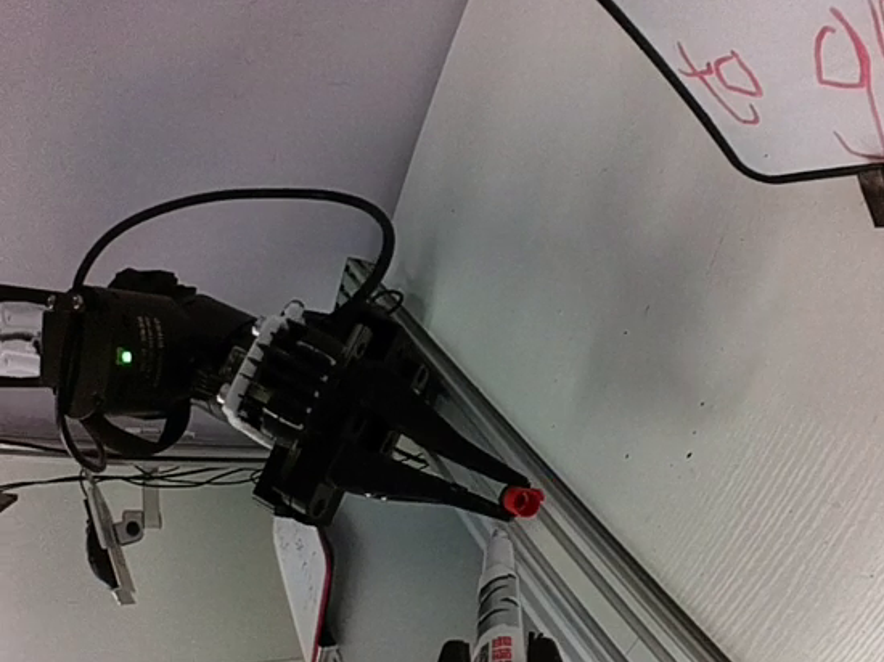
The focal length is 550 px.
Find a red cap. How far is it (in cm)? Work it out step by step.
Pixel: (519, 500)
Opposite edges: (501, 500), (540, 504)
Size in the image = √((540 - 501)² + (504 - 500)²) = 39 px
Real size ≈ 1.6 cm
Depth = focal length × real size / size in the image = 550 × 1.6 / 39 = 22.6 cm
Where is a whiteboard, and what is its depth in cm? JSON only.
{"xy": [820, 85], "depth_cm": 17.7}
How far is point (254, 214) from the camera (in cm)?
60.9
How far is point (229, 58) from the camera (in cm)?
49.8
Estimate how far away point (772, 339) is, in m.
0.27
